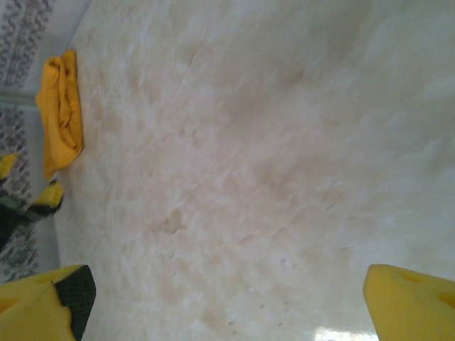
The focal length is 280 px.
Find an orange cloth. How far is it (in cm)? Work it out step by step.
Position in the image: (57, 97)
Endpoints: (53, 57), (64, 167)
Size in pixels = sqrt((64 - 53)**2 + (167 - 57)**2) = 111 px
Real size ~ 21.4 cm
Depth = focal length * real size / size in pixels = 280 * 21.4 / 111 = 54.0 cm
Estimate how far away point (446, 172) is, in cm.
15.7
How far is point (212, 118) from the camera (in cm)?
28.8
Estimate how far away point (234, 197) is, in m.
0.270
